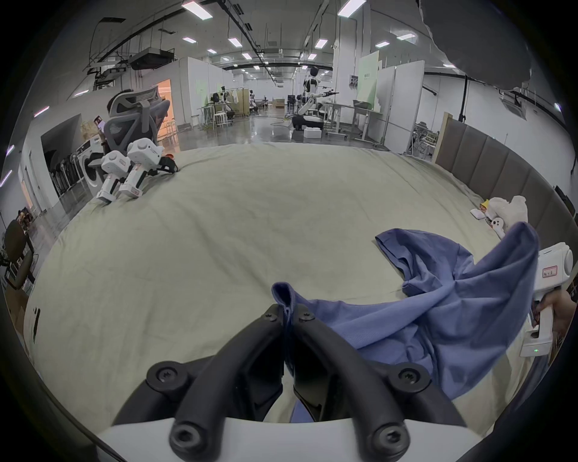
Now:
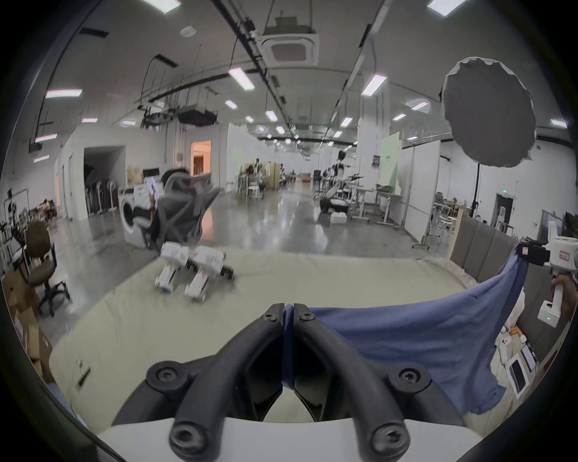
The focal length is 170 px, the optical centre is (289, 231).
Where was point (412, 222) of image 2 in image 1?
[392, 139]
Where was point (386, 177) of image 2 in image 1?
[364, 94]
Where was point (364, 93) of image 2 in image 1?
[341, 14]
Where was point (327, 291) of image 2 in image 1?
[286, 164]
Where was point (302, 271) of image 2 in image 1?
[257, 152]
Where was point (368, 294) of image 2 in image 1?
[341, 168]
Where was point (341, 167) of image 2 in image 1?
[314, 83]
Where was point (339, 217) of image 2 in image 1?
[313, 131]
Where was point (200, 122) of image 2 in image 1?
[157, 64]
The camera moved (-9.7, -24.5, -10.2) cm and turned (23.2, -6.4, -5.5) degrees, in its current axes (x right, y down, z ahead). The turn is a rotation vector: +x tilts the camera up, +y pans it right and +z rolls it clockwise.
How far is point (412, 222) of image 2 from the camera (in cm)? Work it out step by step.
Same point in image 1: (392, 139)
Lens distortion: too large to triangulate
Depth ≈ 267.2 cm
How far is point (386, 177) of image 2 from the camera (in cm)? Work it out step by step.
Same point in image 1: (364, 94)
Lens distortion: too large to triangulate
Depth ≈ 347.2 cm
